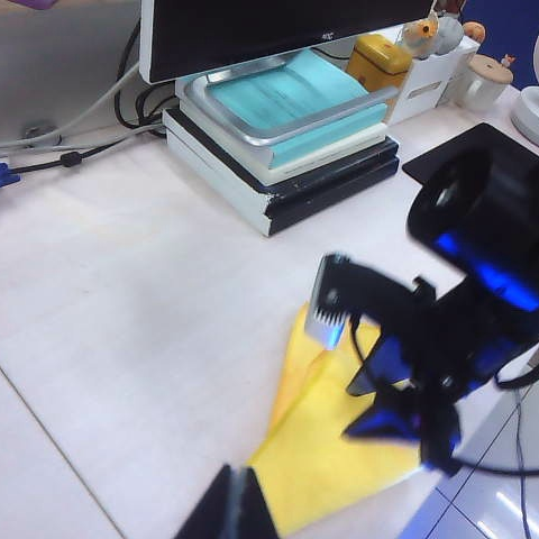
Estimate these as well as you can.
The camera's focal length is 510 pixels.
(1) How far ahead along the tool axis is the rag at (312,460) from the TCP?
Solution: 0.236 m in the pointing direction.
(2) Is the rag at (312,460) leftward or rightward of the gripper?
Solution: Right, that's it.
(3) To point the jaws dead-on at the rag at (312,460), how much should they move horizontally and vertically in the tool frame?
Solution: It's 0.029 m right and 0.271 m down.
